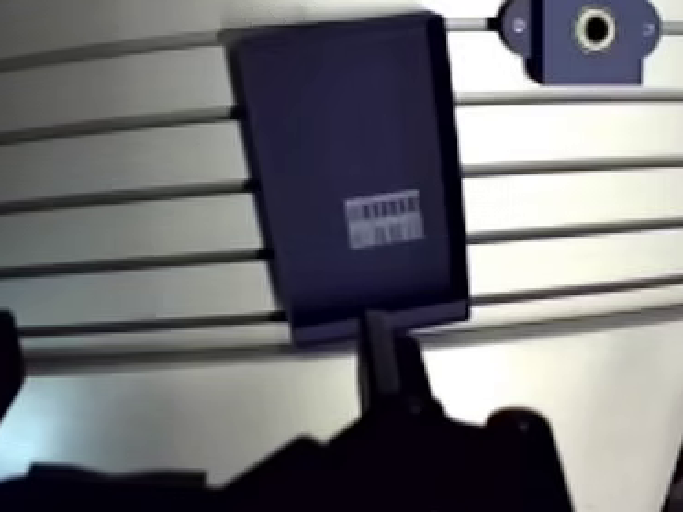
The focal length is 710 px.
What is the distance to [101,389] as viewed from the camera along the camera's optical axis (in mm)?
504

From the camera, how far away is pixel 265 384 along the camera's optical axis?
51.6 centimetres

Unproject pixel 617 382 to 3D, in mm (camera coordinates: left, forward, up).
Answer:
(-231, 549, -106)

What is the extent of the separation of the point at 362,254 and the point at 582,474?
0.303m

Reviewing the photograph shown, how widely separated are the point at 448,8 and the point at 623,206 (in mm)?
198

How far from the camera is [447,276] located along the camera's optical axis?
49.6cm

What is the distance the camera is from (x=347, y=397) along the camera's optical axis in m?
0.529

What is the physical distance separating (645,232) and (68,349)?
1.471ft

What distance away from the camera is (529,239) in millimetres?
501

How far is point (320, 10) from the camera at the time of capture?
0.421 m

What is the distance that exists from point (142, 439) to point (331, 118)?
289mm

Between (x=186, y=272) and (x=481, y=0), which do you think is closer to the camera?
(x=481, y=0)

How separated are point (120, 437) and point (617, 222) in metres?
0.419

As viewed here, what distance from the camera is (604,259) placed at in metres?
0.511

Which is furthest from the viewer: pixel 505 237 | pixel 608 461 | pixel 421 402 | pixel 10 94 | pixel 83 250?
pixel 608 461

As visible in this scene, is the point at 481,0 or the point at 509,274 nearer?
the point at 481,0

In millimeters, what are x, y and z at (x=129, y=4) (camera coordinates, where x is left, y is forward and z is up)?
(132, 406, 157)

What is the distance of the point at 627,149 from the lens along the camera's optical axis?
0.476 meters

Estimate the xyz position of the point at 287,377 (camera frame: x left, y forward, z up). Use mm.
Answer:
(40, 515, -90)

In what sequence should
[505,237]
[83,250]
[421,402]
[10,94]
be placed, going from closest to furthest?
[421,402]
[10,94]
[83,250]
[505,237]

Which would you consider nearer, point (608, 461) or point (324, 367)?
point (324, 367)

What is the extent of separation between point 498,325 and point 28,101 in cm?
37.5

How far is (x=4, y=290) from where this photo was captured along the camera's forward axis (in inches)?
18.72
